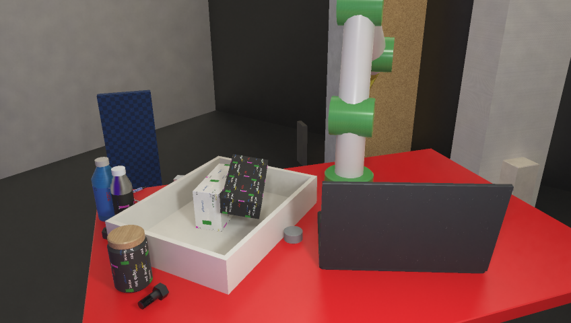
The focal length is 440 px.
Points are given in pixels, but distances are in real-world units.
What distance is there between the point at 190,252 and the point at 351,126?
0.53 metres

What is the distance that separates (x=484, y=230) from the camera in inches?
31.84

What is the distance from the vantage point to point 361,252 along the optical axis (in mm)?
851

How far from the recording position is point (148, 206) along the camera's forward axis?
100.6 cm

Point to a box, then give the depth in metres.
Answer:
(211, 200), 0.984 metres

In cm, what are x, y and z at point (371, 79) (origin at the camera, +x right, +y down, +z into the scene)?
(28.6, -27.2, 147.9)

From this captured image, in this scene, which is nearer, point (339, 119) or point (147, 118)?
point (339, 119)

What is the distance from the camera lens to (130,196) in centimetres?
102.4

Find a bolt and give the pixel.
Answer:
(155,295)

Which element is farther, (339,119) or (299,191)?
(339,119)

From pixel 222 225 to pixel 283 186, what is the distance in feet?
0.72

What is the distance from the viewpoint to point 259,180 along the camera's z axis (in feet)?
3.30

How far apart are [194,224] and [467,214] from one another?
59.4cm

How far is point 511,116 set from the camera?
8.367ft

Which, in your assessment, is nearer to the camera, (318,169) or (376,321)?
(376,321)

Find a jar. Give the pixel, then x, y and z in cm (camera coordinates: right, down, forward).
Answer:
(129, 258), at (-27.6, 17.2, 78.7)

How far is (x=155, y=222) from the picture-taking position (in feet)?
3.40

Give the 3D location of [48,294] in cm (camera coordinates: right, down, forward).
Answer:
(-114.8, 64.3, 215.0)

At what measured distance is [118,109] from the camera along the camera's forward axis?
2.53 m

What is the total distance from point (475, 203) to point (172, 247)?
1.836ft
